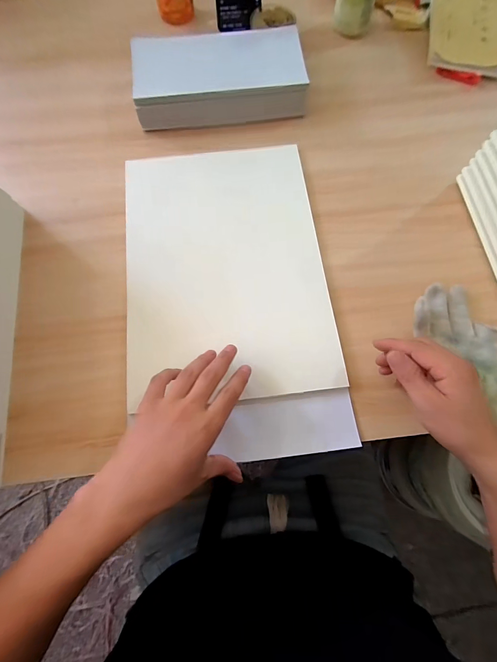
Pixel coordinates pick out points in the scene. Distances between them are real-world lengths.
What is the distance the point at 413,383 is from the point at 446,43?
1.931ft

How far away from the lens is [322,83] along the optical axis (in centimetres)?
54.7

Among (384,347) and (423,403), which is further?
(384,347)

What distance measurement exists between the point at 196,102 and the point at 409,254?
39.2 cm

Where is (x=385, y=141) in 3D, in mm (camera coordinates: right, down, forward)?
(215, -299, 515)

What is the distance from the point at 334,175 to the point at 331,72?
8.39 inches

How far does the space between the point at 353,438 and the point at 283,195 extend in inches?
13.27

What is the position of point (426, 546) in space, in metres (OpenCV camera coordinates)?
(0.550, 0.668, 1.014)

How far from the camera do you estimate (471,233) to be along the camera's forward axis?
459 millimetres

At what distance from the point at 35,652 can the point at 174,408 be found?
0.689 ft

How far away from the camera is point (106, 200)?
0.470 m

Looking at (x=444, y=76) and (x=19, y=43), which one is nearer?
(x=444, y=76)

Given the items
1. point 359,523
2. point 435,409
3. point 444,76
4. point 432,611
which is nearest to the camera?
point 435,409

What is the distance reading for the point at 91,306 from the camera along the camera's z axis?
1.420 feet

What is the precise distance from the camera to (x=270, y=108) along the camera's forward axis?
521 millimetres

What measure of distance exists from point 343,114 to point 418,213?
212mm

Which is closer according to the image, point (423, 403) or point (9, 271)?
point (423, 403)

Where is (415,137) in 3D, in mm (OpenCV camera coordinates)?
(262, -304, 513)

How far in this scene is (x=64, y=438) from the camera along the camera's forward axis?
15.10 inches

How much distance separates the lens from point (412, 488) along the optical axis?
0.843 metres

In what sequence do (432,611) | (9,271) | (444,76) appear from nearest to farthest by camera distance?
(9,271) → (444,76) → (432,611)

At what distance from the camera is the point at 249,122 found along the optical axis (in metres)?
0.532

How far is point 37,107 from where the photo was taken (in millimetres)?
578
